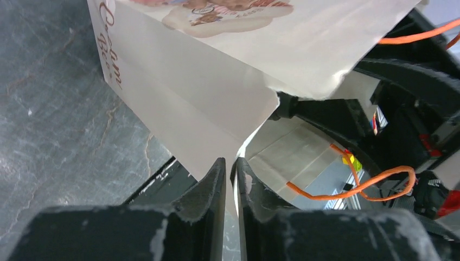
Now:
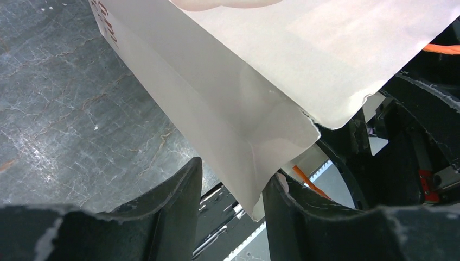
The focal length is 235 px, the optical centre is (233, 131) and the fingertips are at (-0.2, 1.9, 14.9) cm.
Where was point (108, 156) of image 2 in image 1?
[52, 140]
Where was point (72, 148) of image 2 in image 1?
[6, 137]
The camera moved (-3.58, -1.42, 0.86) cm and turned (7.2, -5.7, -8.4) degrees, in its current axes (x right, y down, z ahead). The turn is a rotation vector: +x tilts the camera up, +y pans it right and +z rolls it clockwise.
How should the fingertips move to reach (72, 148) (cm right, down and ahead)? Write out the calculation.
Match in image 1: (6, 137)
Lens distortion: small
Without the rotation = (6, 137) rotated by (-7.2, 5.7, 8.4) degrees = (46, 136)
Parallax in x = 46 − 72 = -26 px
Pixels from centre = 46 − 233 = -187 px
Depth = (focal length × move right − pixels from centre × move ahead) ÷ parallax = (235 × (-3.58) − (-187) × 0.86) ÷ (-26) = (-841.3 − (-160.82)) ÷ (-26) = -680.48 ÷ (-26) = 26.2 cm
Right of the camera ≈ -18.2 cm
Down from the camera ≈ 1.9 cm
Offset = (right, down, depth) − fingertips = (-18.2, 1.9, 26.2) − (-0.2, 1.9, 14.9) = (-18.0, 0.0, 11.3) cm
Would closing now pinch that exact spot? no
